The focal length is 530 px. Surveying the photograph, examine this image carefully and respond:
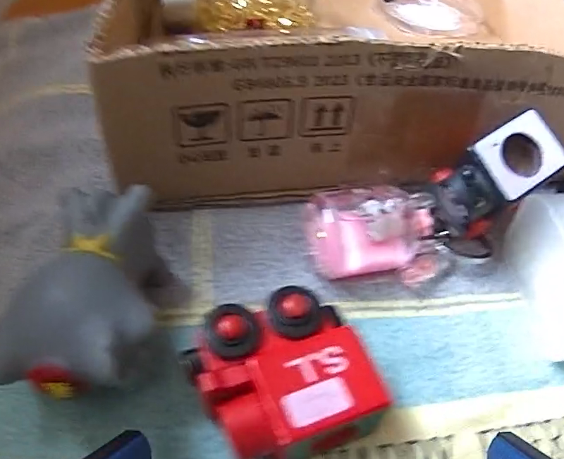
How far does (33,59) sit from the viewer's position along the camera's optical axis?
31.5 cm

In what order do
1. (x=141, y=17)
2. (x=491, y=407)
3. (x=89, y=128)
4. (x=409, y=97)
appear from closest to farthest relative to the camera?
(x=491, y=407) < (x=409, y=97) < (x=89, y=128) < (x=141, y=17)

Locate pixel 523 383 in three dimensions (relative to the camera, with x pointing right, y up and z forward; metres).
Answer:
(0.090, -0.055, 0.175)

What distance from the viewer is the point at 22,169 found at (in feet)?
0.78

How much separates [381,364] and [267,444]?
0.06m

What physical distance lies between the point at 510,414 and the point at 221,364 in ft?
0.34

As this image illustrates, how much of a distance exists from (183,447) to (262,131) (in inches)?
4.66

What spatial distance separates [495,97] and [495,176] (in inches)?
1.84

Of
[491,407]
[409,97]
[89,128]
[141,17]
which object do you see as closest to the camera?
[491,407]

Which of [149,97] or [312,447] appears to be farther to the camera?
[149,97]

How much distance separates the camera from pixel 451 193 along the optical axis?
0.19m

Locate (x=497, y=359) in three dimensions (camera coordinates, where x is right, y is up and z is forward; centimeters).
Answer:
(8.1, -4.7, 18.2)

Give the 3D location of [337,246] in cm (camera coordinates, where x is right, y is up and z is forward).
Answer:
(2.0, -0.6, 19.4)

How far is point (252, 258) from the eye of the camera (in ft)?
0.69

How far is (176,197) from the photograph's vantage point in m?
0.22

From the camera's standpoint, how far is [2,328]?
0.478 feet

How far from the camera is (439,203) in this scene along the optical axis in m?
0.20

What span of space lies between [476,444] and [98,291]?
13.4cm

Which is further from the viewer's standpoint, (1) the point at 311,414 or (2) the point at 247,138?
(2) the point at 247,138

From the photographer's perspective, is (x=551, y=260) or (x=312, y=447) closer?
(x=312, y=447)

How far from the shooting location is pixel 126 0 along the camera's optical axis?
227 millimetres

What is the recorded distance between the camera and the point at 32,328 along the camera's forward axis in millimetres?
144

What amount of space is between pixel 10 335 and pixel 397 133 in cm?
16.4
